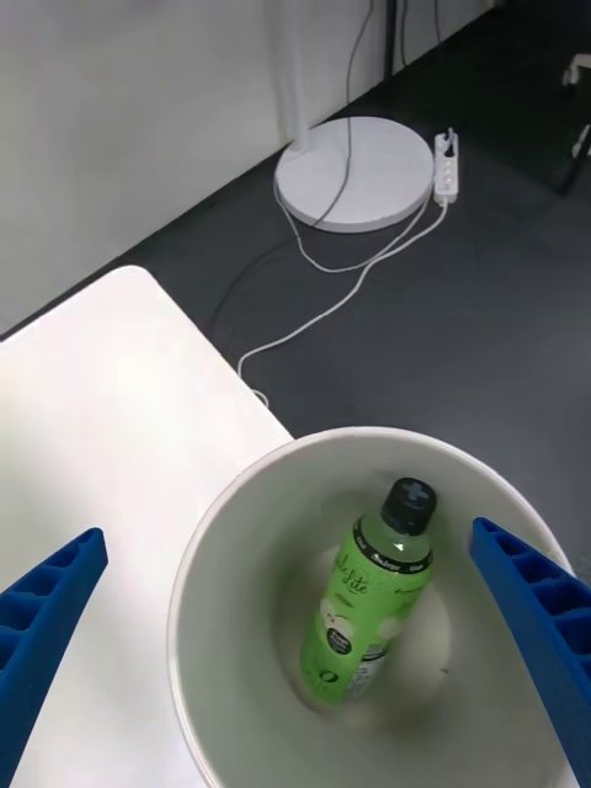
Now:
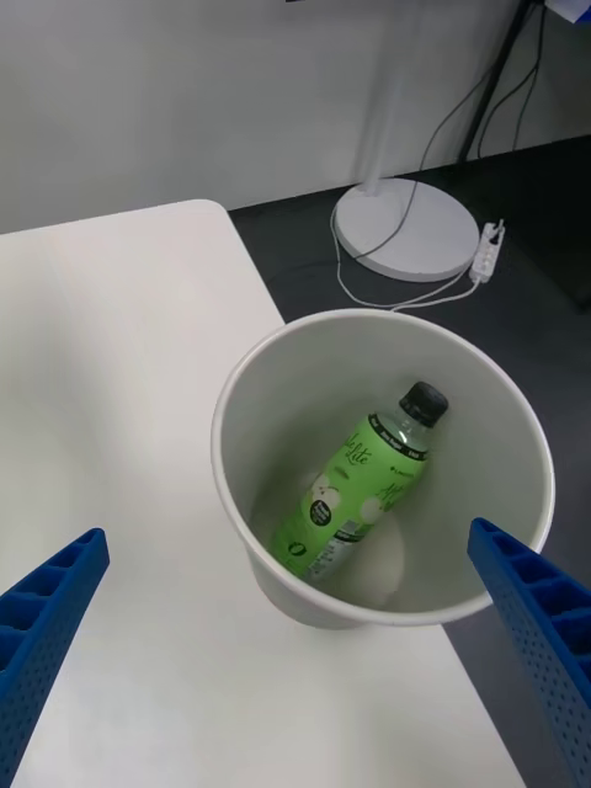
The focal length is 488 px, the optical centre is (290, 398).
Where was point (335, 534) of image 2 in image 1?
[362, 659]
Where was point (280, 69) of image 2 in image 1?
[165, 60]
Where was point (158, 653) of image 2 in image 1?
out of view
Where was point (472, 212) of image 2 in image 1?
[417, 130]
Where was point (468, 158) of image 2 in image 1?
[394, 70]
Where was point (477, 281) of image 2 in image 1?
[444, 204]
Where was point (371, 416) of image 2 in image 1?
[356, 533]
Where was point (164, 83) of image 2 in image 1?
[53, 124]
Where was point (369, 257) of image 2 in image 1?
[327, 220]
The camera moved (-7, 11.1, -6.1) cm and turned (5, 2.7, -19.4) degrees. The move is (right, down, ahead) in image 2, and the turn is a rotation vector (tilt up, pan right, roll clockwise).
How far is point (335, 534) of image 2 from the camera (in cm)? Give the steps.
Match in image 1: (362, 659)
Lens distortion: small
Without the rotation = (362, 659) rotated by (-5, -2.7, 19.4) degrees = (240, 721)
Parallax in y = 721 − 534 = 187 px
Pixels from centre = 721 − 398 = 323 px
Depth = (focal length × move down − pixels from centre × move ahead) ÷ parallax = (488 × 11.1 − 323 × (-6.1)) ÷ 187 = (5416.8 − (-1970.3)) ÷ 187 = 7387.1 ÷ 187 = 39.5 cm
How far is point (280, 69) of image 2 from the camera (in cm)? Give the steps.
Match in image 1: (165, 60)
Lens distortion: too large to triangulate
Depth by eye ≈ 150.8 cm
